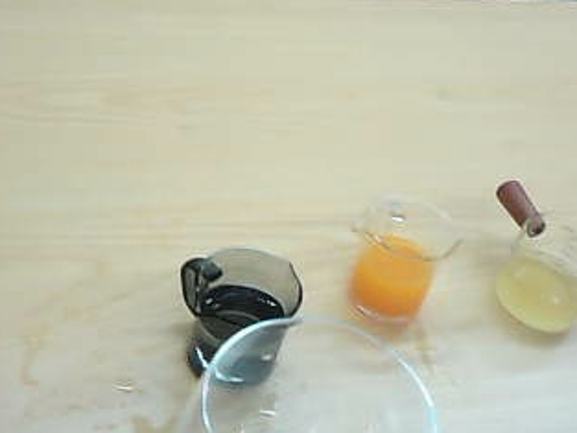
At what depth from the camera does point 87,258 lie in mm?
521

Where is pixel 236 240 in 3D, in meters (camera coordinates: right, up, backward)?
(-0.035, -0.016, -0.564)

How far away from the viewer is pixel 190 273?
0.47 metres

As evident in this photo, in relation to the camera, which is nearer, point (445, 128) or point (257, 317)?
point (257, 317)

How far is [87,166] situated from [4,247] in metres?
0.10

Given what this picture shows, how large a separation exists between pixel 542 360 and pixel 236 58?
379mm

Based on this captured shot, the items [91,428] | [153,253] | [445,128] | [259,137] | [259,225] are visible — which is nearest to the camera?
[91,428]

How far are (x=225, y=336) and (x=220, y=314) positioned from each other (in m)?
0.01

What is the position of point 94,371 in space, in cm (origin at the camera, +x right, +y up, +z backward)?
(-10.6, -8.5, -45.8)

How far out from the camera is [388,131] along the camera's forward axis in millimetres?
708

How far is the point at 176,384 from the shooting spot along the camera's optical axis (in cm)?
46.3

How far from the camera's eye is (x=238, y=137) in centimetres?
65.5

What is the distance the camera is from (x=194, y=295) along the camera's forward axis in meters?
0.46

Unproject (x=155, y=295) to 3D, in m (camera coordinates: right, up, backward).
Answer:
(-0.081, -0.048, -0.510)

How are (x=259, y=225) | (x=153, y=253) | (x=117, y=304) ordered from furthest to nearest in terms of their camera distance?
(x=259, y=225) → (x=153, y=253) → (x=117, y=304)

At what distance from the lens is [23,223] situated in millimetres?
534

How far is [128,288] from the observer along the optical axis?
1.675 feet

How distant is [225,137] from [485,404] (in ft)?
0.94

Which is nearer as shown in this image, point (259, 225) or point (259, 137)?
point (259, 225)

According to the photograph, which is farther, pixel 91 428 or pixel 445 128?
pixel 445 128

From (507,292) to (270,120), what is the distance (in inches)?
9.40

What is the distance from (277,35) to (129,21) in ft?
0.45

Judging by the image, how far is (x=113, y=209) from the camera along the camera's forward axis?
0.56 metres
